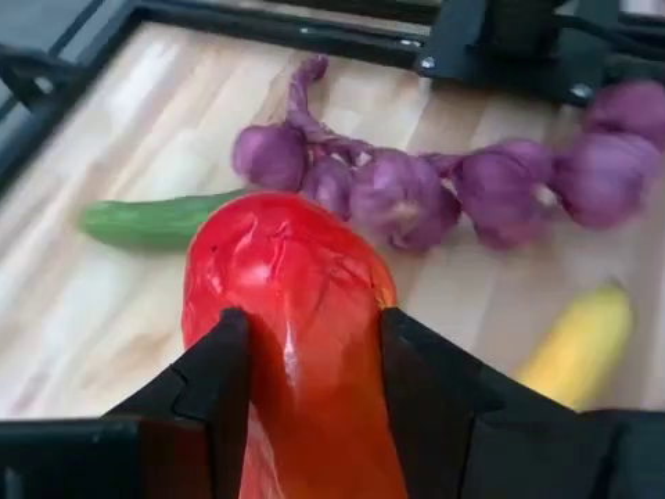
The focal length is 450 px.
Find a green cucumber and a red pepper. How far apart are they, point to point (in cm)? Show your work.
Green cucumber: at (142, 223), depth ≈ 32.7 cm
Red pepper: at (283, 264), depth ≈ 10.3 cm
Gap in the image plane ≈ 9.8 cm
Depth gap = 32.7 - 10.3 = 22.4 cm
Straight-line distance = sqrt(gap in the image plane^2 + depth gap^2) = sqrt(9.8^2 + 22.4^2) = 24.4 cm
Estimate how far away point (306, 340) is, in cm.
9.5
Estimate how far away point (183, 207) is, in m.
0.319
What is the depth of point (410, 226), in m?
0.262
